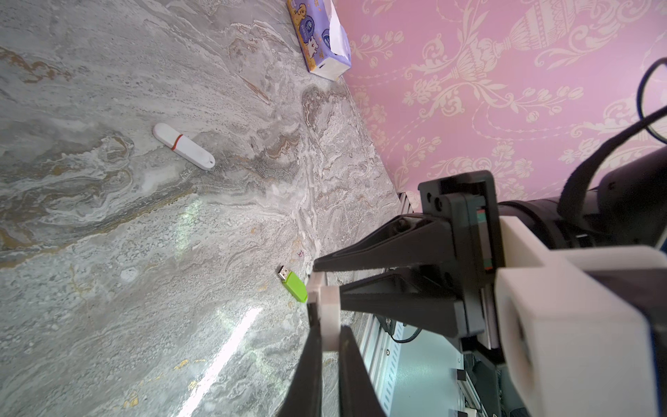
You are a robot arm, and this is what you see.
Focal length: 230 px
Ranking pixel (230, 152) and pixel (535, 57) by distance from the camera, which comes out farther?

Pixel (535, 57)

Ranking pixel (416, 38) and pixel (455, 318) by distance from the camera, which comes out farther?

Pixel (416, 38)

Ranking pixel (173, 264) and pixel (94, 211) by distance from the camera, which comes out farther?

Pixel (173, 264)

What depth would a depth sensor at the camera report for pixel (146, 78)?

0.227 m

What's the spatial distance between pixel (535, 57) and pixel (416, 38)?

0.249 m

What is the distance between pixel (230, 152) and pixel (146, 78), measured point to point?

0.098 m

How far off is pixel (455, 318) from pixel (94, 211)?

0.255 m

